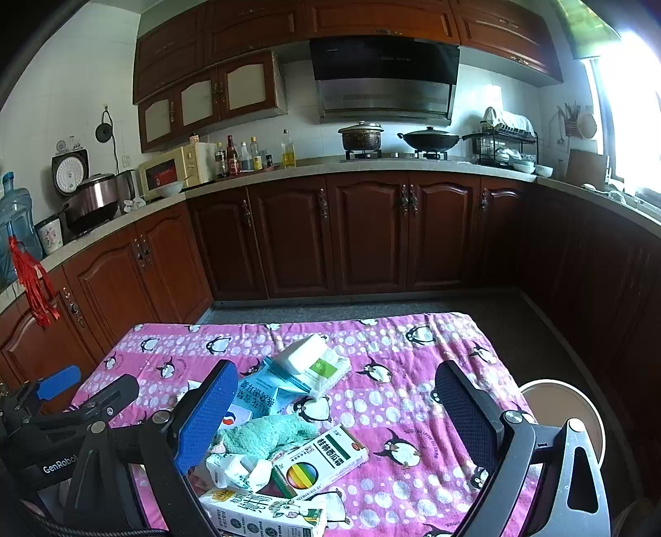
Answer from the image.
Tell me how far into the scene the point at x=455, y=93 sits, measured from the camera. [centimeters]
Approx. 123.5 centimeters
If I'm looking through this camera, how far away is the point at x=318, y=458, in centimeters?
Approx. 23.4 centimeters
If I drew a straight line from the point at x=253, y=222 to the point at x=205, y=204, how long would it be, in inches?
Approx. 12.0 inches
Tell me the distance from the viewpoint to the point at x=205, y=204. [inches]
Approx. 47.5 inches
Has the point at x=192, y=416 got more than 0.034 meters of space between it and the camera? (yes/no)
Yes
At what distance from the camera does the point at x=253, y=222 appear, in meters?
Approx. 1.258 meters
